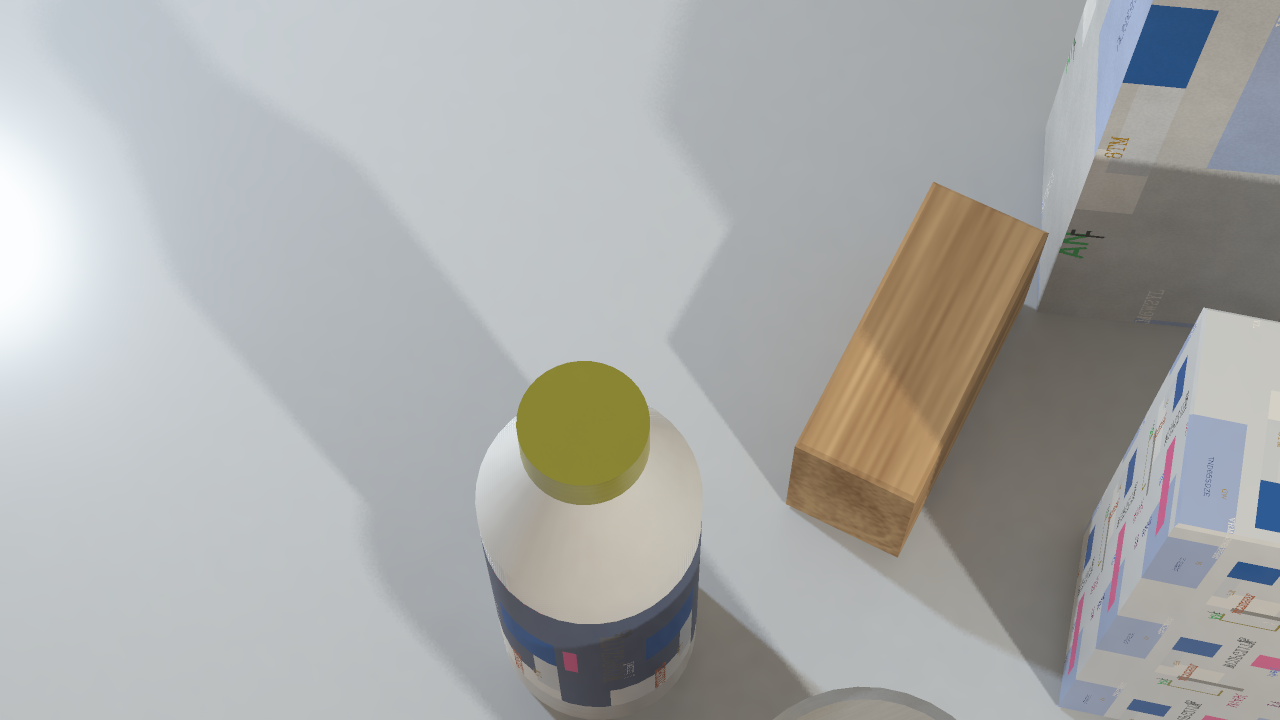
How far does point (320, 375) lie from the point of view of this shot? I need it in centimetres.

69

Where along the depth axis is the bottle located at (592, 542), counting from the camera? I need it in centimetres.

53

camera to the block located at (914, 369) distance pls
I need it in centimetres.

64

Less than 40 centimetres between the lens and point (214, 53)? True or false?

false

